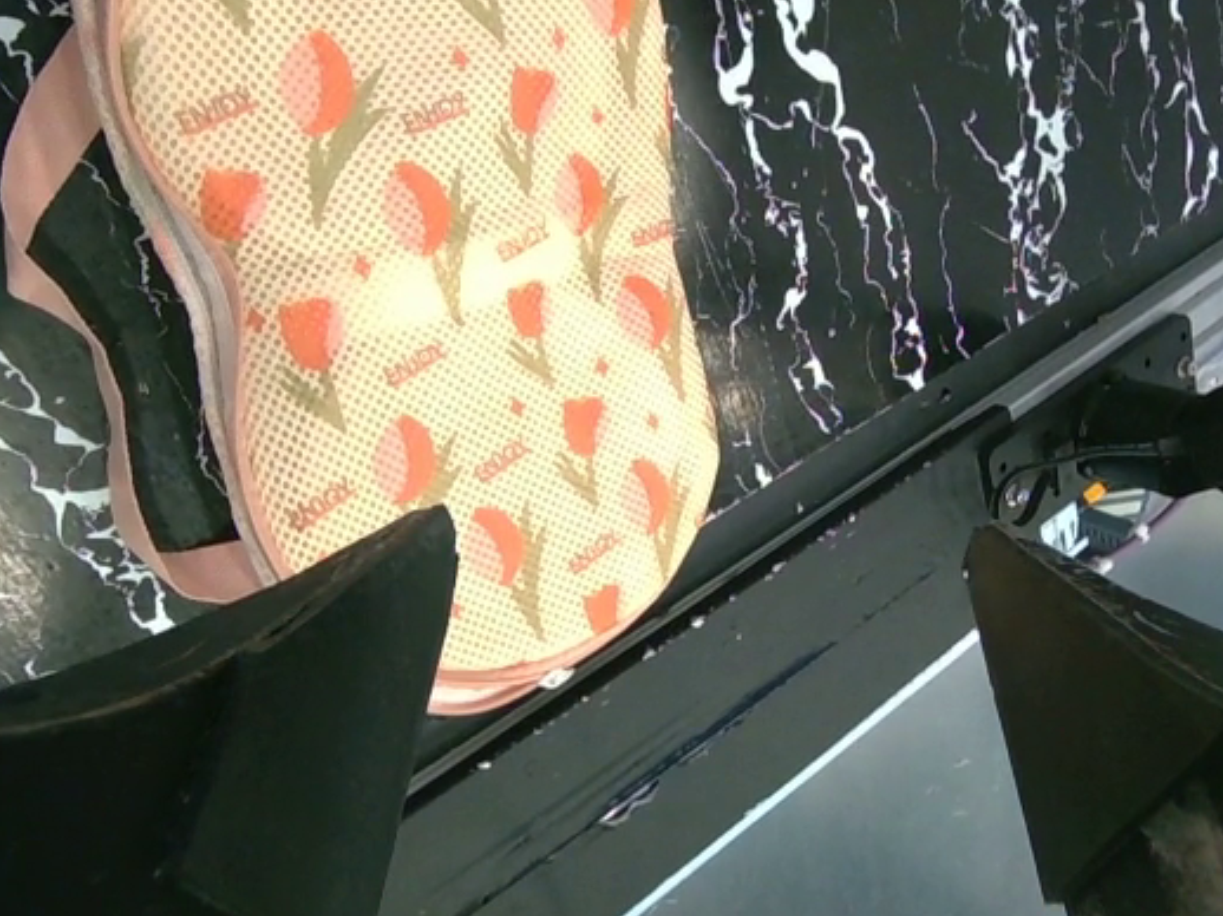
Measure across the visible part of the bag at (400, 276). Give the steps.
Actual size ≈ 21.7 cm
Endpoints: (10, 276), (678, 276)
Size in the image = 678 − 10 = 668 px
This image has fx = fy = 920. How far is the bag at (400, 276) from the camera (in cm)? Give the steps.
Depth = focal length × actual size / size in the image = 920 × 21.7 / 668 = 29.9 cm
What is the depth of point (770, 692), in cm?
47.1
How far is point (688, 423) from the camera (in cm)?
37.9
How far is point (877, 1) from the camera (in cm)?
42.6
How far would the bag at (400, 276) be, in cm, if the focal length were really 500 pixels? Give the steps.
Depth = focal length × actual size / size in the image = 500 × 21.7 / 668 = 16.2 cm
